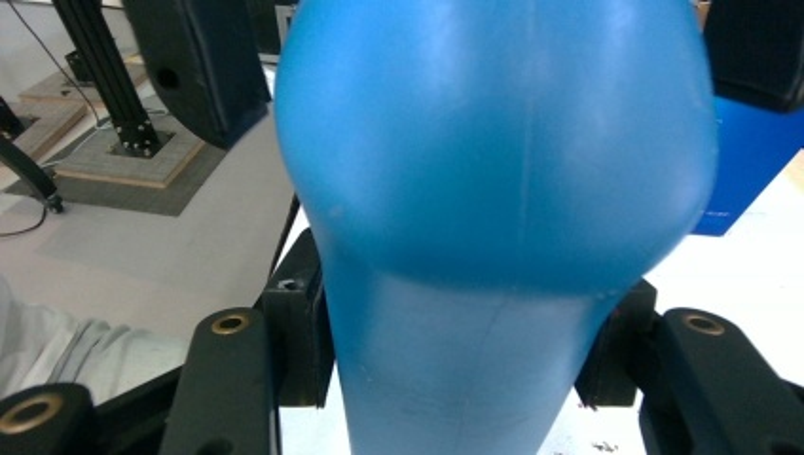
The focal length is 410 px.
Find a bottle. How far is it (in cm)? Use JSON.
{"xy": [495, 126], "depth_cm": 4.1}
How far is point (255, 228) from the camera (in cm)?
127.3
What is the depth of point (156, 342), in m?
0.422
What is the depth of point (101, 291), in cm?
109.7
